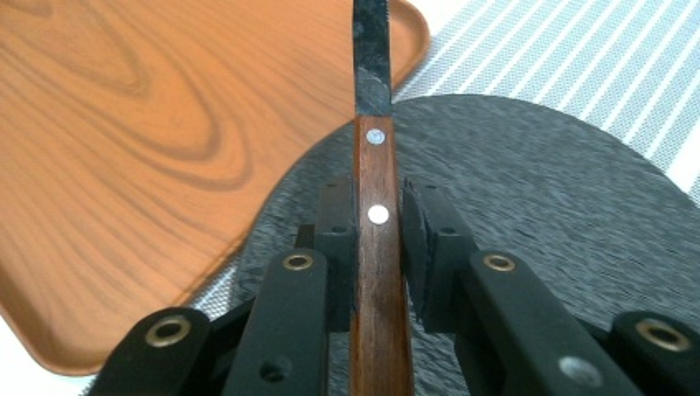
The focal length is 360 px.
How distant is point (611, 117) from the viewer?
200 mm

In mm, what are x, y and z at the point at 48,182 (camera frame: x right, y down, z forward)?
(-165, -9, 195)

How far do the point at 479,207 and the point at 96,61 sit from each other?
248mm

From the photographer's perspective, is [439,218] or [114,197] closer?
[439,218]

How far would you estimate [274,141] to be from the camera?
0.200m

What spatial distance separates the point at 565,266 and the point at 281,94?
0.173 m

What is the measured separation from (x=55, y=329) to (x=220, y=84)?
15.1 cm

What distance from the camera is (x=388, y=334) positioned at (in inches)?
3.25

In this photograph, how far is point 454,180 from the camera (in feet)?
0.573

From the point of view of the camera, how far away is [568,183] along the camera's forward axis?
6.65 inches

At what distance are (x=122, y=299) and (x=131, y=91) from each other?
4.94 inches

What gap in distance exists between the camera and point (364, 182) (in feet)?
0.322

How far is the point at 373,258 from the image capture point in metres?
0.090

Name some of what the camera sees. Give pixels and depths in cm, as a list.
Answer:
- handle [378,177]: 9.8 cm
- plate [545,190]: 17.0 cm

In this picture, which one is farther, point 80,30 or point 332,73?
point 80,30

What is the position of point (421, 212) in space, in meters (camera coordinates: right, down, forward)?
(0.017, 0.003, 0.086)

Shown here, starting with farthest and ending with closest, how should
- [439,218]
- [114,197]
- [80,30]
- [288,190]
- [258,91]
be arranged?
[80,30] > [258,91] > [114,197] > [288,190] > [439,218]

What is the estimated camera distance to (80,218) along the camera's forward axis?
0.612 ft
